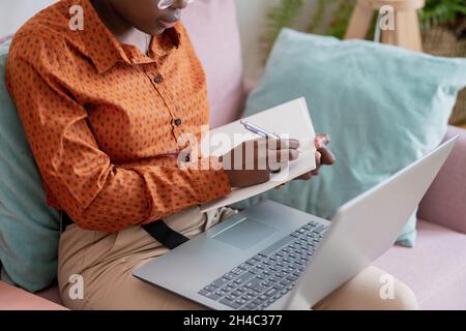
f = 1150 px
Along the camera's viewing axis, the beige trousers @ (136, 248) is 1.8 metres out.
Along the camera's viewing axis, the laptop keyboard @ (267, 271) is 1.8 metres out.
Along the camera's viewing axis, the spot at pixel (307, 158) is 1.8 metres out.
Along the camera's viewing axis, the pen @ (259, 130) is 1.9 metres out.
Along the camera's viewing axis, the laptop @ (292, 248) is 1.8 metres out.
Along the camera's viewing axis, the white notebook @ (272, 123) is 2.0 metres out.
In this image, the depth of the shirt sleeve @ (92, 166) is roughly 1.7 metres.
